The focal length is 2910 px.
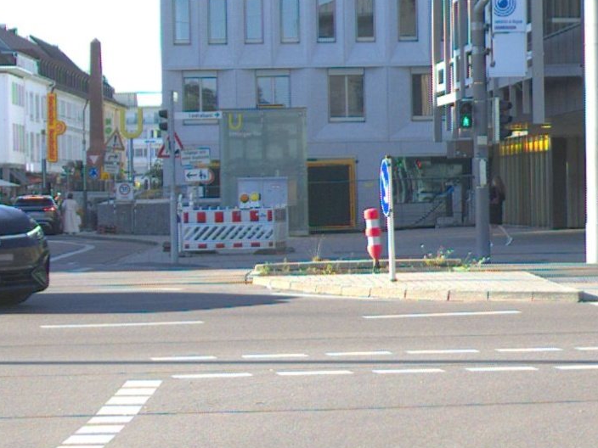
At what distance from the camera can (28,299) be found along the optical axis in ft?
99.3

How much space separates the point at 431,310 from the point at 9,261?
4.45 meters

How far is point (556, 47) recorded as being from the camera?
6668 centimetres

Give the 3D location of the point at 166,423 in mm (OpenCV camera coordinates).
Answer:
(-782, 1169, 17212)

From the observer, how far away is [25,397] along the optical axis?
19.2 meters

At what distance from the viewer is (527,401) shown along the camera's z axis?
18.4 m

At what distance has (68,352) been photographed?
2319 cm

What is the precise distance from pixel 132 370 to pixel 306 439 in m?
5.53

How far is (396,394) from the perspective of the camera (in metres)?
19.0

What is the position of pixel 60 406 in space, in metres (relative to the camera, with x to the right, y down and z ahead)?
(-1.51, 1.15, 18.56)

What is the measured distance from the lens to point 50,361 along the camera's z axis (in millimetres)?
22263

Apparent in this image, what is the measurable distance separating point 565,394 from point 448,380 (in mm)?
1407

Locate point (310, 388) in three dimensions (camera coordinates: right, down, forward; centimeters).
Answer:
(8, 110, 1958)

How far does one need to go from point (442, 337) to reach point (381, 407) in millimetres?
6341

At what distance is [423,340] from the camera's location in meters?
24.0

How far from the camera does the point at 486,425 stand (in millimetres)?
16740

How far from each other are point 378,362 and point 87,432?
5617mm
